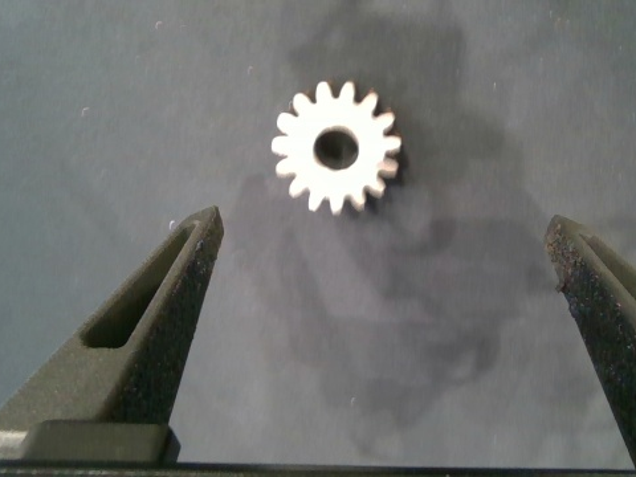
Prompt: Measure how far the spot at (68, 72) and the spot at (361, 346) are from each other.
A. 0.285 m
B. 0.858 m
C. 0.494 m
D. 0.164 m
Response: D

Prompt: Compare the depth of the spot at (278, 312) and the spot at (68, 72). Which is farther?
A. the spot at (278, 312)
B. the spot at (68, 72)
Response: A

Prompt: Camera distance of the spot at (502, 370)?
A. 0.392 m
B. 0.200 m
Response: B

